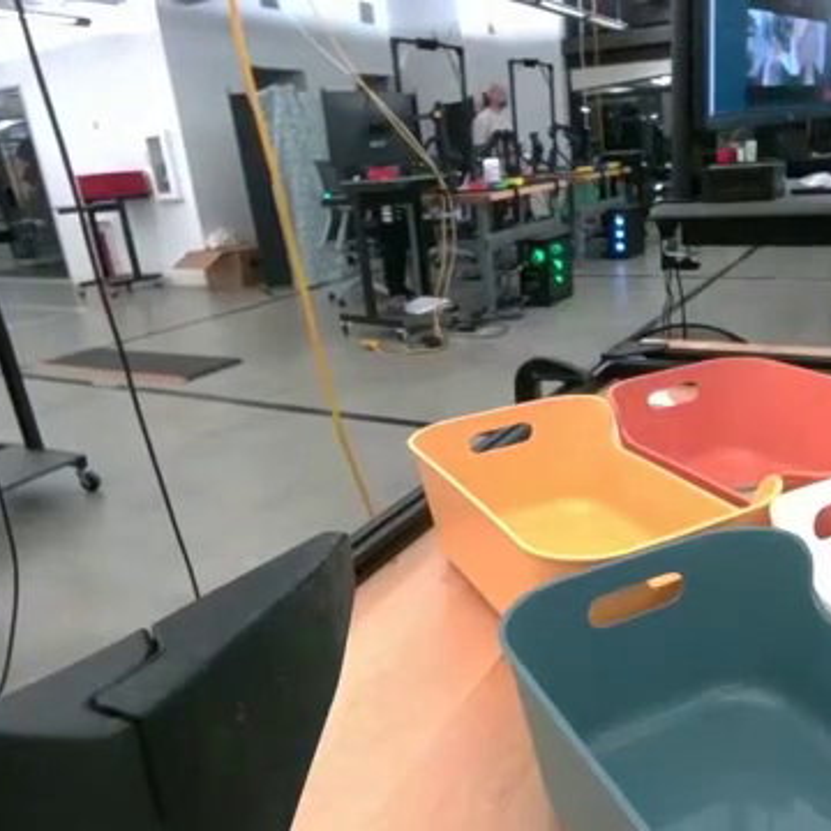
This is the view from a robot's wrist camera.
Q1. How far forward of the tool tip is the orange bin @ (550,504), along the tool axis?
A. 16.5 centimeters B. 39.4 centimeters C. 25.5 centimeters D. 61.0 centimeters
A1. B. 39.4 centimeters

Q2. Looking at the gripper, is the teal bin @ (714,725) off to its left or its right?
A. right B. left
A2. A. right

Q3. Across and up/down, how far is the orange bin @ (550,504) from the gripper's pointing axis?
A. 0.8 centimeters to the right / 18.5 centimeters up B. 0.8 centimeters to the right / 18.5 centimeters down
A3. B. 0.8 centimeters to the right / 18.5 centimeters down

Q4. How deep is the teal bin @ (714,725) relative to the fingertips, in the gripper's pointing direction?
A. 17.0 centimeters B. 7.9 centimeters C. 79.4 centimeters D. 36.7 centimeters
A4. A. 17.0 centimeters

